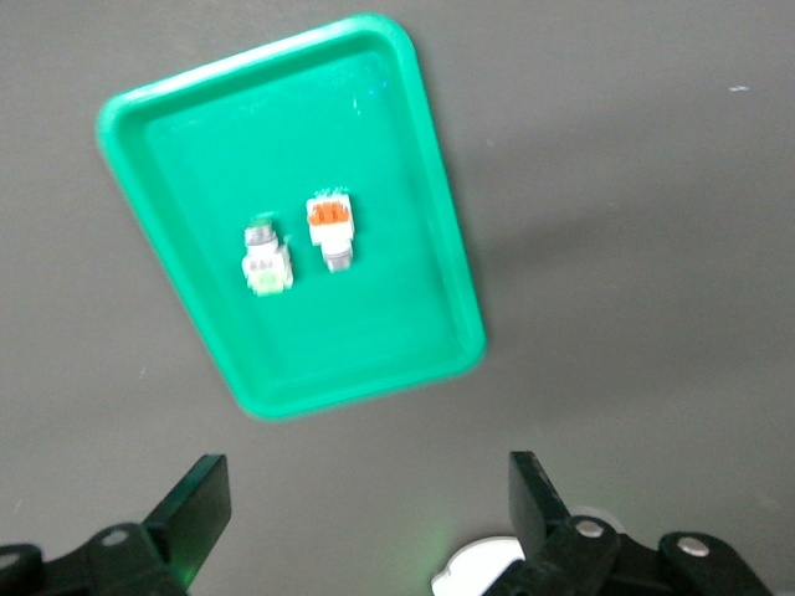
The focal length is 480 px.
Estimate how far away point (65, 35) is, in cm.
37.6
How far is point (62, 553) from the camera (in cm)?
62.9
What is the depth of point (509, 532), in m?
0.634
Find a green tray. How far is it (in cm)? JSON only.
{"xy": [221, 143], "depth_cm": 41.2}
